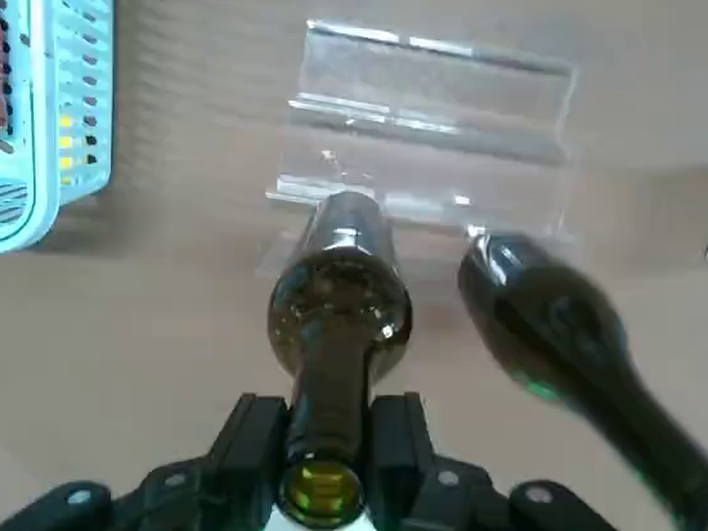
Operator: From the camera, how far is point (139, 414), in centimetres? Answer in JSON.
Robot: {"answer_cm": 66.2}
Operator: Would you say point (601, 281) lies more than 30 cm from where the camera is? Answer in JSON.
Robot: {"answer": true}
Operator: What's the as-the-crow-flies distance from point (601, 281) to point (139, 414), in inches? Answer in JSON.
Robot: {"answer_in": 24.3}
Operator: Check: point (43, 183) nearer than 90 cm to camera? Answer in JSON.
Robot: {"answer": true}
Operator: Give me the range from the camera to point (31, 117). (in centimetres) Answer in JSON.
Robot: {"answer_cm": 39.3}
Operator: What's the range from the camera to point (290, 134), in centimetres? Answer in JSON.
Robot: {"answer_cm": 56.4}
